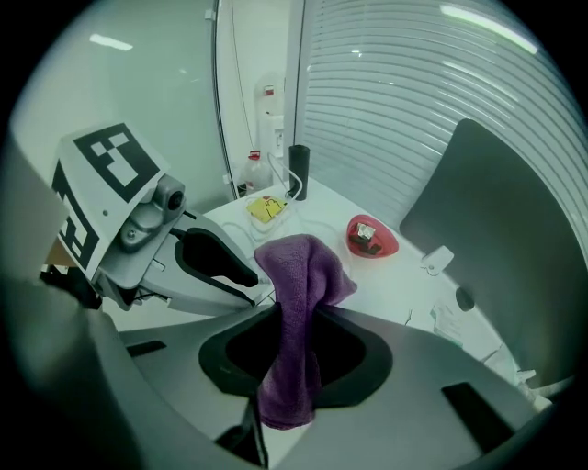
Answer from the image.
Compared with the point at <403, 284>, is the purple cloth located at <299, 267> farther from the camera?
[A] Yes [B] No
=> [B]
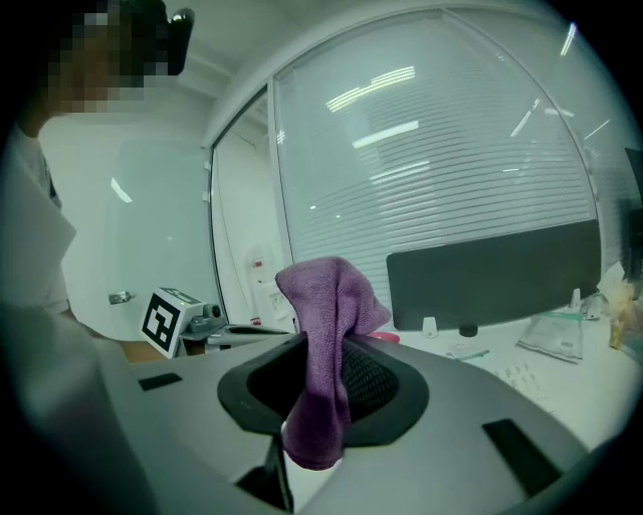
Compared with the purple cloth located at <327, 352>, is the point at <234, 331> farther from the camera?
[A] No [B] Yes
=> [B]
